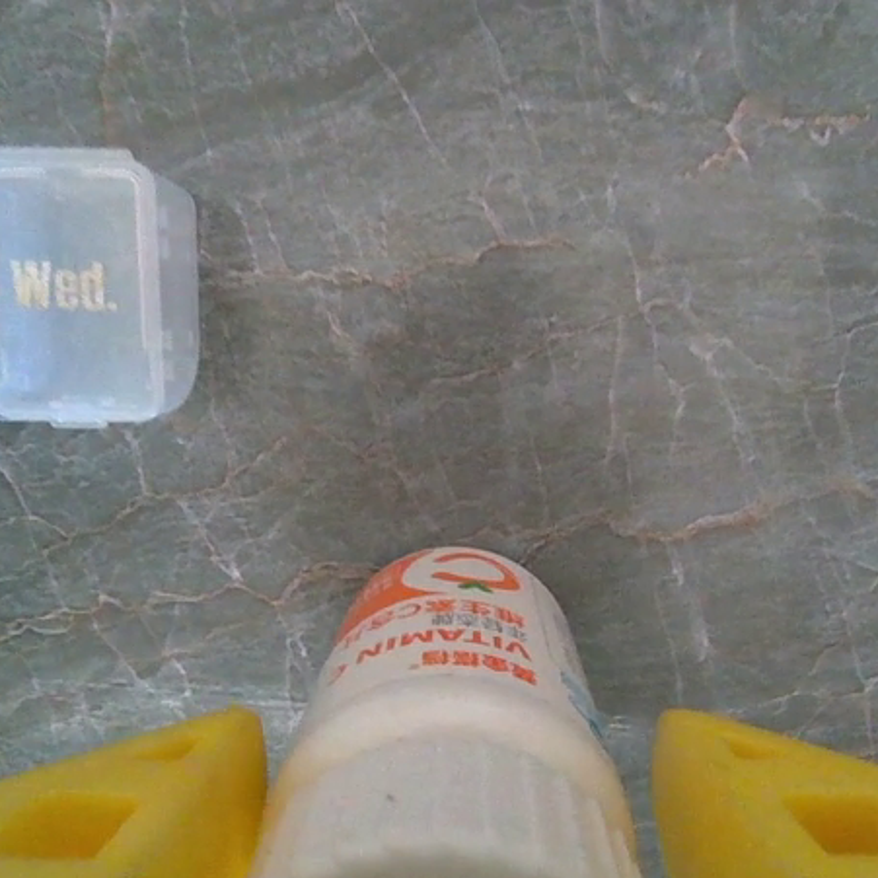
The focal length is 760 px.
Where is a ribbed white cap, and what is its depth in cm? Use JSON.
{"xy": [456, 836], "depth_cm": 6.3}
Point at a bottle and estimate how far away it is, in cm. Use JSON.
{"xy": [446, 799], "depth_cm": 6.7}
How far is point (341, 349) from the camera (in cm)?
13.6
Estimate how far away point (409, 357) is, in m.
0.136
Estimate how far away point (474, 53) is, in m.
0.127
